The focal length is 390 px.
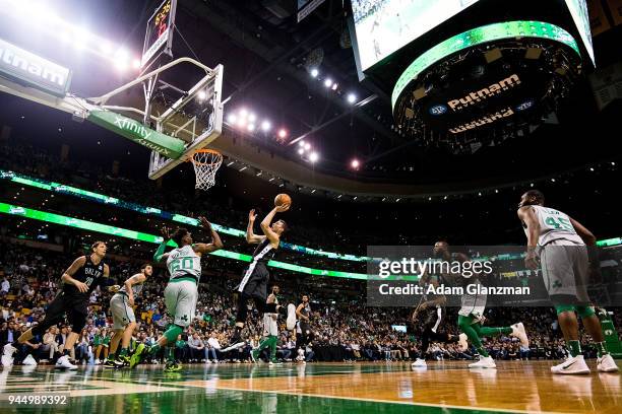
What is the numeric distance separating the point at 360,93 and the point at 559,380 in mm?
17898

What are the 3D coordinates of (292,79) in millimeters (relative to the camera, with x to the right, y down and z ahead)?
(-935, -6344, 19359)

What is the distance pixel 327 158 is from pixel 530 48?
21.6 metres

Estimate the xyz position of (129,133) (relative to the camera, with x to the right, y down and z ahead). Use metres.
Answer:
(-3.40, -1.38, 7.30)

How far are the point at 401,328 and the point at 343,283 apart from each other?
835 centimetres

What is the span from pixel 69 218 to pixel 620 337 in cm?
3212

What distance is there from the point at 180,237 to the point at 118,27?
43.0 ft

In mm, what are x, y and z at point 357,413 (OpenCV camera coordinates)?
(186, 833, 1567)

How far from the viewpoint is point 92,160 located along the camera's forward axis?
79.2 ft

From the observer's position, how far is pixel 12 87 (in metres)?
6.00

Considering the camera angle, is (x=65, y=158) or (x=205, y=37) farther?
(x=65, y=158)

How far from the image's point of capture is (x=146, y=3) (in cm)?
1333

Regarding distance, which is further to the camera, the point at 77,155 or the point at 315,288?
the point at 315,288

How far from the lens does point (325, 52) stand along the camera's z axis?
17141mm

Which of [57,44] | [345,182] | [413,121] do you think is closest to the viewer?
[413,121]

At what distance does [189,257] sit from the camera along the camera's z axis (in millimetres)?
4809

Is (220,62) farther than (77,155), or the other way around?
(77,155)

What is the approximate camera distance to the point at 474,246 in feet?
108

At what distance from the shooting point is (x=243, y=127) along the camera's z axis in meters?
21.6

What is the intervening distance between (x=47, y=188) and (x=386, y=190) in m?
23.0

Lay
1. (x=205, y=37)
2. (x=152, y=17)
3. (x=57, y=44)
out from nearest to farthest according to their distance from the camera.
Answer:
1. (x=152, y=17)
2. (x=57, y=44)
3. (x=205, y=37)

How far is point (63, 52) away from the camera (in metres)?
14.2

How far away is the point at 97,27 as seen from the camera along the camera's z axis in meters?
14.5
